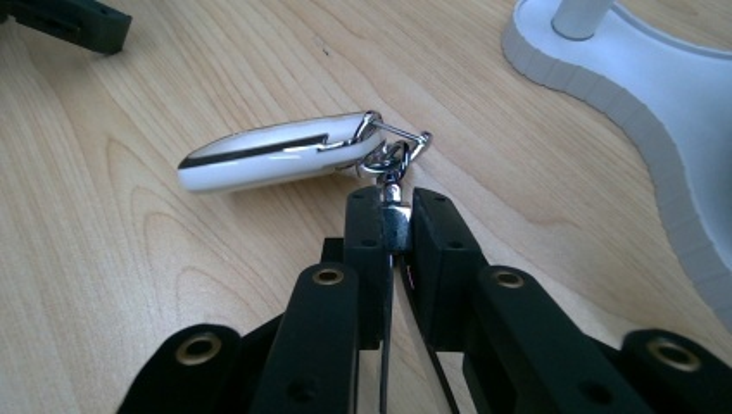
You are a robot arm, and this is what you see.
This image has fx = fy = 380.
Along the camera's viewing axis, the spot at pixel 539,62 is 17.1cm out.
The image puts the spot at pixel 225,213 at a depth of 14.9cm.
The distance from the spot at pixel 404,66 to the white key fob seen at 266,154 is 9.1cm.
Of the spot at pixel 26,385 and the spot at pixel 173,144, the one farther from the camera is the spot at pixel 173,144.
